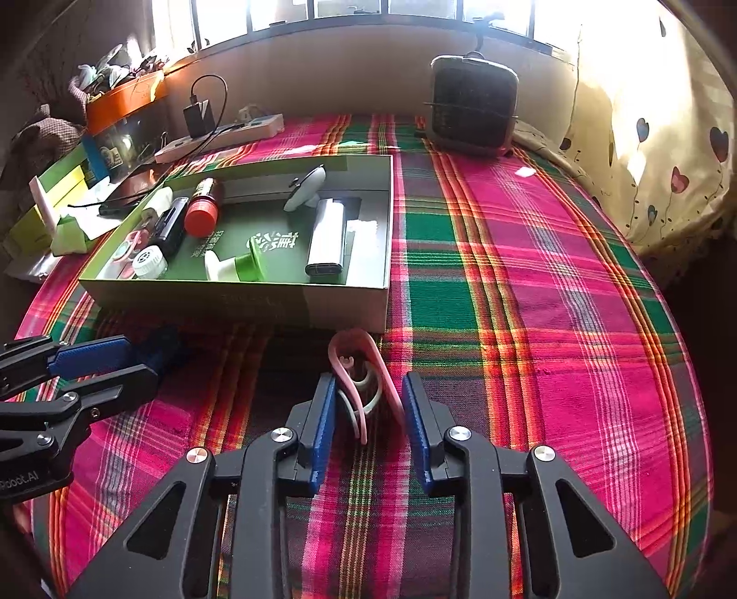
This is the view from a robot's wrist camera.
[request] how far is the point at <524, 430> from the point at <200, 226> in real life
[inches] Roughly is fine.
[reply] 10in
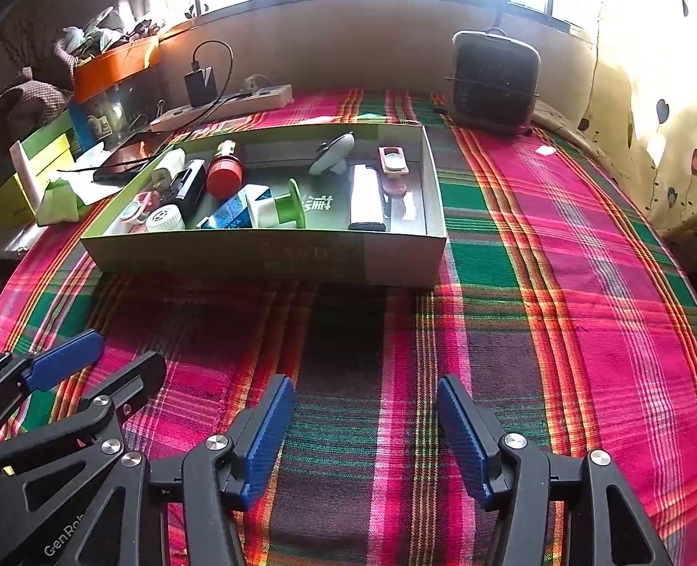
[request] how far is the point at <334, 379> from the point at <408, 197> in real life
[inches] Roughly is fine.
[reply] 6in
